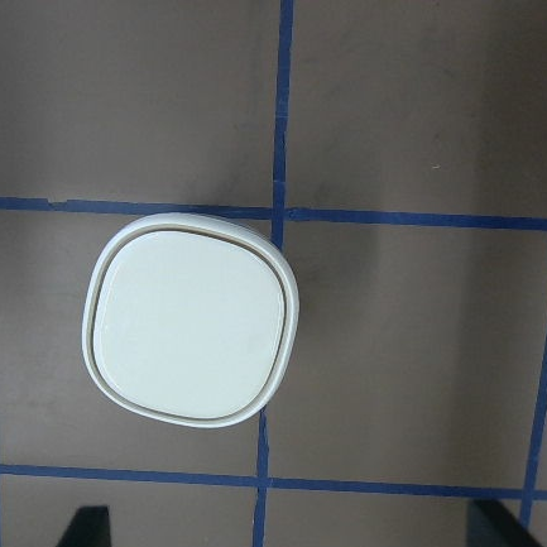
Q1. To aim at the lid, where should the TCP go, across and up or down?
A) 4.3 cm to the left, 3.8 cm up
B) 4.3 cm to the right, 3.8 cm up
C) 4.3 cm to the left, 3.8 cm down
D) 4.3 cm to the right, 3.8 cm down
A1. A)

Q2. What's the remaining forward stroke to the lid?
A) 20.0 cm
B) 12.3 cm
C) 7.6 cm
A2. A)

